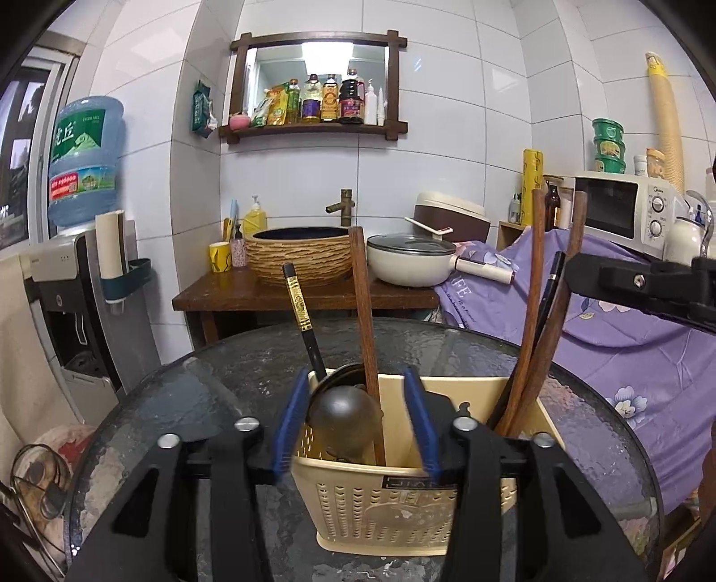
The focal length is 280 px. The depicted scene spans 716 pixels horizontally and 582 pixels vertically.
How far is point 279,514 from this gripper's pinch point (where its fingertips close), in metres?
0.192

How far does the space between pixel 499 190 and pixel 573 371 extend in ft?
3.074

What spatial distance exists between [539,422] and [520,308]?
26.26 inches

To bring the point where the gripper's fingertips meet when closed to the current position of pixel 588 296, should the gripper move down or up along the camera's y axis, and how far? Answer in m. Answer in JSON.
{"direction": "up", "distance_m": 0.037}

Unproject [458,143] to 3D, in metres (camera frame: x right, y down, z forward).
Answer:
(0.454, -0.710, 1.033)

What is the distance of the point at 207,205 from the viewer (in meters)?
0.912

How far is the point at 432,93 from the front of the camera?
0.936 m

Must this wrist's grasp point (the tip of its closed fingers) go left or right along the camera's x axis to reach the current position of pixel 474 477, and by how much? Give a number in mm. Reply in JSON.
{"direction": "right", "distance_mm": 30}

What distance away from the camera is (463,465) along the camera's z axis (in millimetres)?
62

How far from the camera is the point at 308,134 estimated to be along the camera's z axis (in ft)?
3.190

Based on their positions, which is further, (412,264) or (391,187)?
(391,187)

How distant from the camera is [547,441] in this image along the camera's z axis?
0.200 ft

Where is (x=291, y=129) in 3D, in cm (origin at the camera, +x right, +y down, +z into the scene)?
(-25.9, -67.6, 90.8)

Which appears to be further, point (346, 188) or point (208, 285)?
point (346, 188)

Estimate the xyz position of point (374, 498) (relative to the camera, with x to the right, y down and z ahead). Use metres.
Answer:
(0.008, 0.098, 0.111)

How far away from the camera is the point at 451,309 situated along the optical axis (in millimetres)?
753

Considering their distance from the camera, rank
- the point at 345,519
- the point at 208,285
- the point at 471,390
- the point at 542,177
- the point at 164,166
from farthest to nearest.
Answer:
the point at 542,177, the point at 208,285, the point at 164,166, the point at 471,390, the point at 345,519

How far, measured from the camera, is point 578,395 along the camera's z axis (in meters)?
0.330

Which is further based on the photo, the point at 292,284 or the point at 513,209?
the point at 513,209

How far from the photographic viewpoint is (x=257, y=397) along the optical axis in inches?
13.99

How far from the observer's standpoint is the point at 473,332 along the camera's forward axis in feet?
1.815

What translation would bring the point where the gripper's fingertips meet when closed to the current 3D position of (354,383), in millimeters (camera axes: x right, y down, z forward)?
(-1, 9, 10)

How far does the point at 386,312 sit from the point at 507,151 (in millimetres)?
1037

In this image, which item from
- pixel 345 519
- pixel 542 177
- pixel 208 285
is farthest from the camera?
pixel 542 177

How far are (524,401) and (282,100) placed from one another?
115.7 centimetres

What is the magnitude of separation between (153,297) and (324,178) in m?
0.802
